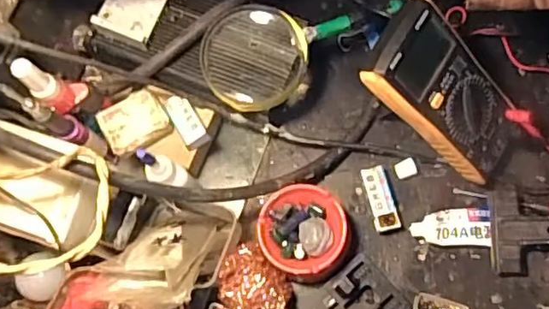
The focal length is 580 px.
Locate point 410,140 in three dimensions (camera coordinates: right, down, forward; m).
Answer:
(0.135, -0.014, 0.569)

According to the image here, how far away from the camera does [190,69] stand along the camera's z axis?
54.2 centimetres

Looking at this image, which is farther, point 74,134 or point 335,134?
point 335,134

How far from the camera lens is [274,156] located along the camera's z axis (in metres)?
0.576

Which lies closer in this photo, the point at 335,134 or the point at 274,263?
the point at 274,263

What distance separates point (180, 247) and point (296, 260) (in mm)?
103

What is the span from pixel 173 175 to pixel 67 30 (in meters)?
0.176

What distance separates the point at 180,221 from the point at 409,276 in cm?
21.8

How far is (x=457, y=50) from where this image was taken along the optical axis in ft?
1.609

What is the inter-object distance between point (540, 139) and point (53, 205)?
431mm

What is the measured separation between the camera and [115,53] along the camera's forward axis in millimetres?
556

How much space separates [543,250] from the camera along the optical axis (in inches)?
20.66

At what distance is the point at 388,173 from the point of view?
55.7 centimetres

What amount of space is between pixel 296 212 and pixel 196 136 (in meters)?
0.113

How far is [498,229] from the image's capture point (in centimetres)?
51.8

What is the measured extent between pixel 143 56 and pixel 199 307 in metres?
0.235

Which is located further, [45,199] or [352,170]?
[352,170]

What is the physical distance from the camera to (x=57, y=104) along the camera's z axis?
0.490 metres

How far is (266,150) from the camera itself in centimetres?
57.7

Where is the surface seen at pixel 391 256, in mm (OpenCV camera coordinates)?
(111, 96, 539)

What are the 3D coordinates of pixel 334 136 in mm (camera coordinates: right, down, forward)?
(60, -18, 574)
